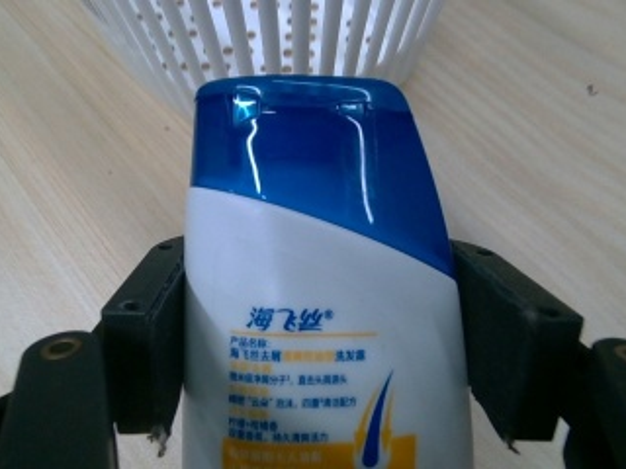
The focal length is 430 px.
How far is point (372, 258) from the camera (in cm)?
7.5
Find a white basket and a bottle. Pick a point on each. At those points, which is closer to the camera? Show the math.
White basket: pixel (190, 43), depth ≈ 11.4 cm
Bottle: pixel (327, 378), depth ≈ 7.1 cm
Compare the depths: 7.1 < 11.4
Closer to the camera: bottle
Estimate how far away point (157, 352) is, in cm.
7.0
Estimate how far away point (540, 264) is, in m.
0.15
